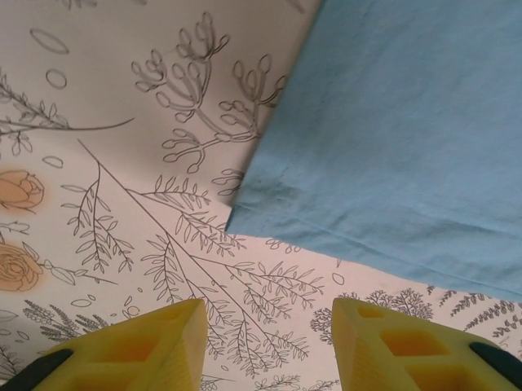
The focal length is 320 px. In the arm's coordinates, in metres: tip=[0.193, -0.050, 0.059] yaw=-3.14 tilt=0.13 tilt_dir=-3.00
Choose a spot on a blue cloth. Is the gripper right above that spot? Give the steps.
Blue cloth: pixel (387, 163)
Spot straight below the gripper: (254, 231)
Error right in the image ≈ 0.056 m
Error up in the image ≈ 0.027 m
Image right, in the arm's axes = (cos(yaw), sin(yaw)) = (cos(-3.14), sin(-3.14)) = (-1.000, -0.002)
Image up, in the arm's axes = (-sin(yaw), cos(yaw)) = (0.002, -1.000)
Move = error right × image right + error up × image up = 0.056 × (-1.000, -0.002) + 0.027 × (0.002, -1.000) = (-0.056, -0.027) m
New position = tip + move = (0.193, -0.050) + (-0.056, -0.027) = (0.137, -0.077) m
Length of the move = √((-0.056)² + (-0.027)²) = 0.062 m
Lined up (within 0.02 m)? 0.062 ≥ 0.02, so no
